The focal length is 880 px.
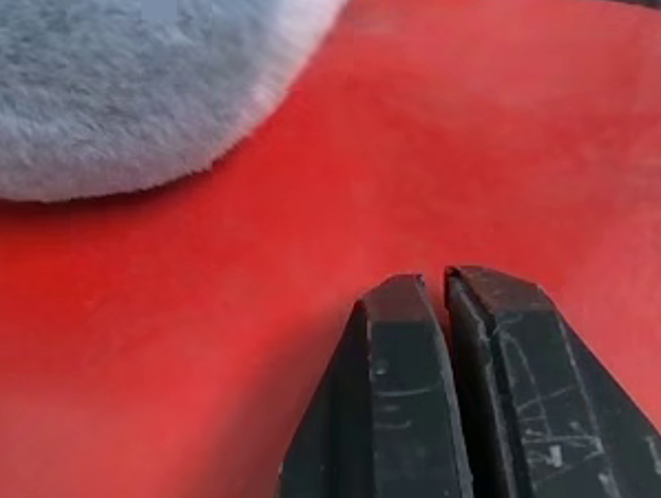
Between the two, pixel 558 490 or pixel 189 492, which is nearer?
pixel 558 490

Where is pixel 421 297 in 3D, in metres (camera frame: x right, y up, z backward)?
(0.010, -0.005, -0.092)

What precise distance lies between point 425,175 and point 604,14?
53 mm

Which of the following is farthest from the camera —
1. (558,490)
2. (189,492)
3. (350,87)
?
(350,87)

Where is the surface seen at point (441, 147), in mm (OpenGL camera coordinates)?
(16, 15, -124)

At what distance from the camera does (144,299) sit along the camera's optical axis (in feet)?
0.354

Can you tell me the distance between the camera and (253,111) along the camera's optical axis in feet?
0.385

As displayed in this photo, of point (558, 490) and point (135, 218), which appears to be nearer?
point (558, 490)

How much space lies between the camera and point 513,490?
0.064 meters

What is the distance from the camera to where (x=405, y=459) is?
0.217 feet

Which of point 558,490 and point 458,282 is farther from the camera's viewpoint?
point 458,282

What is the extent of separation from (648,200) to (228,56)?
0.059 m

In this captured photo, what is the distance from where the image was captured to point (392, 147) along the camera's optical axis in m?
0.123

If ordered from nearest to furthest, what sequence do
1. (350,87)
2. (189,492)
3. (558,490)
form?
(558,490), (189,492), (350,87)

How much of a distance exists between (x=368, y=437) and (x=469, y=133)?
0.067m

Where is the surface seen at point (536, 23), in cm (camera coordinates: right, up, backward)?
(3.4, 3.8, -14.3)

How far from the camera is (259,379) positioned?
10.3 cm

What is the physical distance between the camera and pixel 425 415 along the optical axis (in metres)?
0.070

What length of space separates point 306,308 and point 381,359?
0.032 m

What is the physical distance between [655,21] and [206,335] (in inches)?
3.82

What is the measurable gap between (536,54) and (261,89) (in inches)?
1.91

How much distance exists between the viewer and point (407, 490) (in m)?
0.064

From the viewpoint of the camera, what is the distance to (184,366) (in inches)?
4.09
